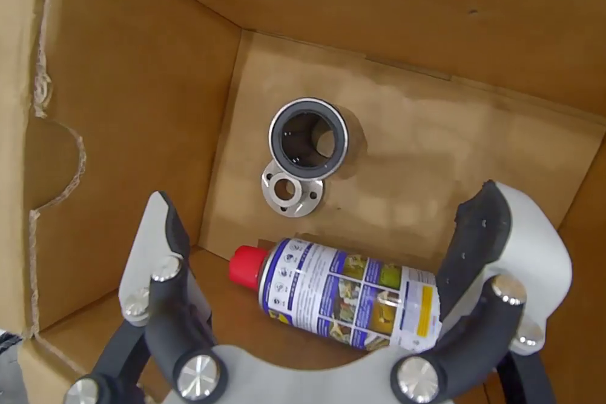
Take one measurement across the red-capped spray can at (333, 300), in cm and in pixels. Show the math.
Actual span ~ 6.0 cm
Opposite edges: (325, 337), (346, 252)
Span in pixels = sqrt((346 - 325)**2 + (337 - 252)**2) = 88 px
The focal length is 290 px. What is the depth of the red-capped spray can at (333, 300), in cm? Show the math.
Distance = focal length * actual span / span in pixels = 290 * 6.0 / 88 = 19.8 cm
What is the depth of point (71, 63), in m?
0.136
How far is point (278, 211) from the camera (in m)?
0.251
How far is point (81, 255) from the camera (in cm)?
17.6
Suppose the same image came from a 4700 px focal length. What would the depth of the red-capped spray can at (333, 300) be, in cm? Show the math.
Distance = focal length * actual span / span in pixels = 4700 * 6.0 / 88 = 320.5 cm
